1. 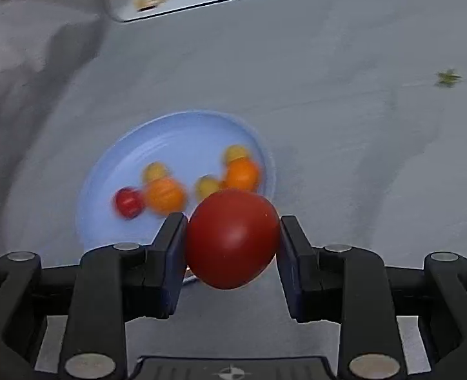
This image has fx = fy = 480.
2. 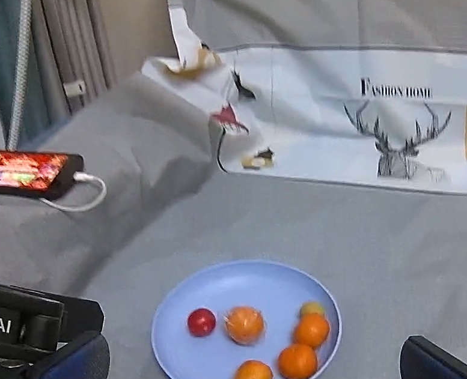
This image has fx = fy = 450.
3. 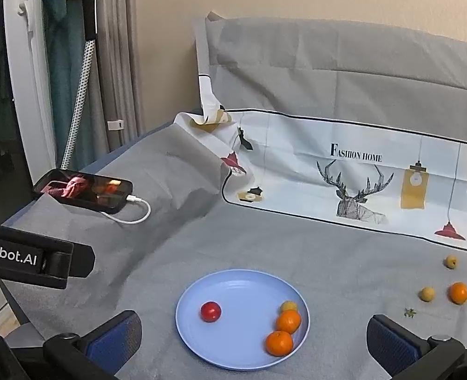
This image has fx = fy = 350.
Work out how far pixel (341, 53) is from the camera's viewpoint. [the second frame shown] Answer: ~74.0 cm
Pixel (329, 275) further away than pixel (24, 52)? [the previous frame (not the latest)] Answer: No
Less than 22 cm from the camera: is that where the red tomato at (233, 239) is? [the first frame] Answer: Yes
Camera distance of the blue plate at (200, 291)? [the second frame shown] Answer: ~51.7 cm
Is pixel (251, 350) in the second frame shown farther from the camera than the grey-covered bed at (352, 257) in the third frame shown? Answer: No
